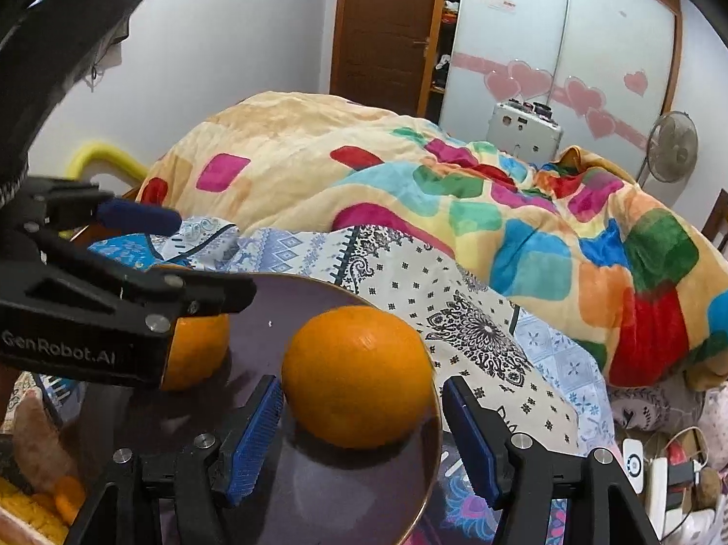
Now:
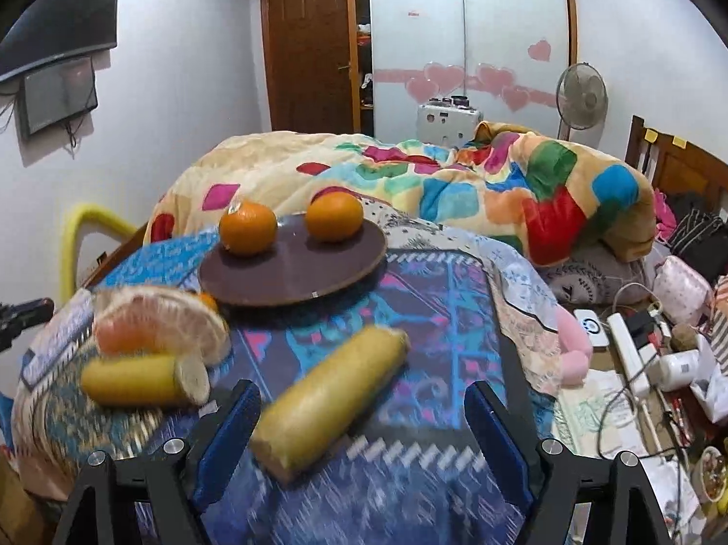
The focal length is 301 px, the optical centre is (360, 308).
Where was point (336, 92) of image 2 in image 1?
[406, 66]
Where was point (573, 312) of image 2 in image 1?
[622, 445]
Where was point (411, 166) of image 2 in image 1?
[487, 185]
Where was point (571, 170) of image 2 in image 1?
[688, 270]
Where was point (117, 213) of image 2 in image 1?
[132, 155]
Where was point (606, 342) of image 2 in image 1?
[640, 489]
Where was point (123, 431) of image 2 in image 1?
out of view
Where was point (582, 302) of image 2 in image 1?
[634, 429]
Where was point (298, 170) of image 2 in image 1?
[333, 156]
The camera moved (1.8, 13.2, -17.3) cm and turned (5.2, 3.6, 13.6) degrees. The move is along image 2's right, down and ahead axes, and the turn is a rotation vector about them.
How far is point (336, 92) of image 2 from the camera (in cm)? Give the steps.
In image 1: (406, 66)
Lens distortion: too large to triangulate
Estimated depth ≈ 206.9 cm
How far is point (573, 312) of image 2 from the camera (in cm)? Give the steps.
In image 1: (622, 445)
Lens distortion: too large to triangulate
Estimated depth ≈ 48.6 cm
